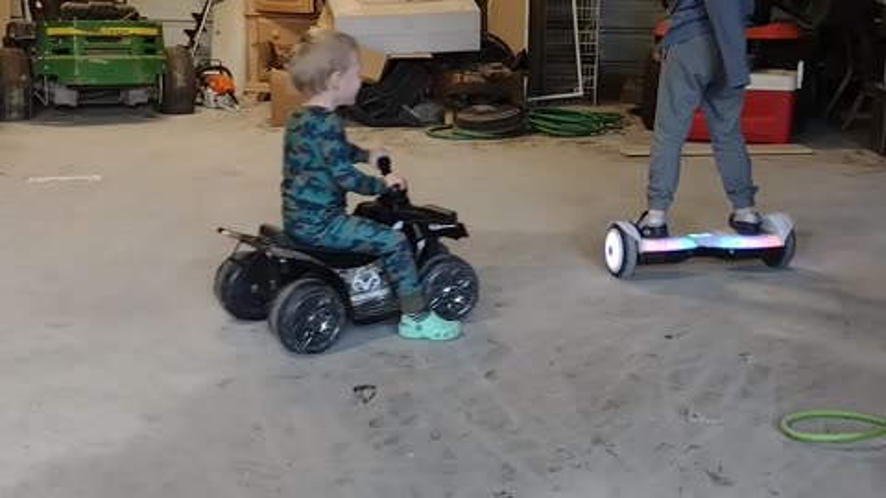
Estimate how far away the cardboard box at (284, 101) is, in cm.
632.8
